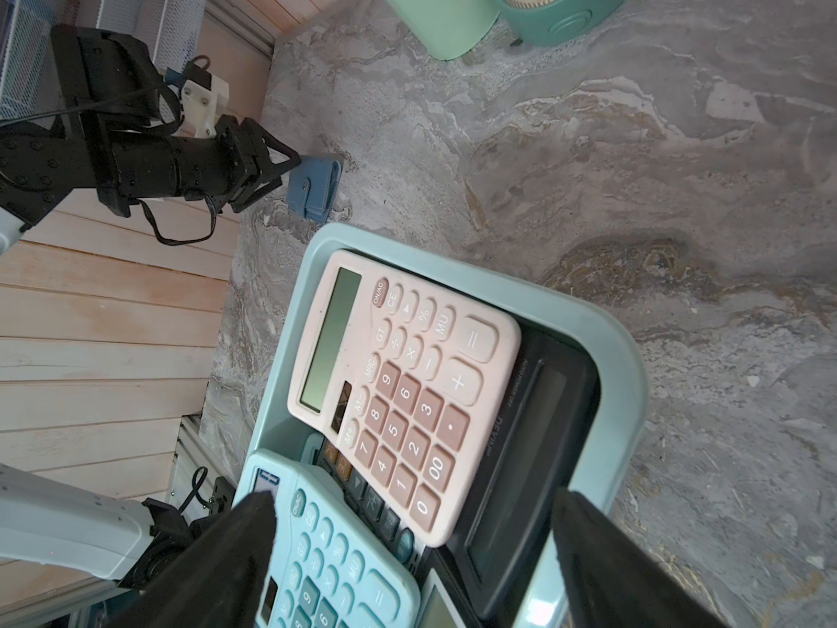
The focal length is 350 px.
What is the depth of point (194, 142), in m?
0.358
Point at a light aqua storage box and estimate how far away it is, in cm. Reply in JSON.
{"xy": [625, 380], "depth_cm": 11.9}
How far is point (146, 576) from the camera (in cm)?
39.7
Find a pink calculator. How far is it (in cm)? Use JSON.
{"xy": [400, 391], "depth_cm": 20.2}
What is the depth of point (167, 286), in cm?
65.6
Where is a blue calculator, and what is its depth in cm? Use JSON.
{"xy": [335, 556], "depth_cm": 21.2}
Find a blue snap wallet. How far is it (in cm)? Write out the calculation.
Pixel: (314, 184)
Edge pixels: (301, 216), (322, 156)
Size in pixels = sqrt((322 - 301)**2 + (216 - 156)**2) = 64 px
True size ~ 8.7 cm
Depth = focal length * true size / size in pixels = 350 * 8.7 / 64 = 47.6 cm
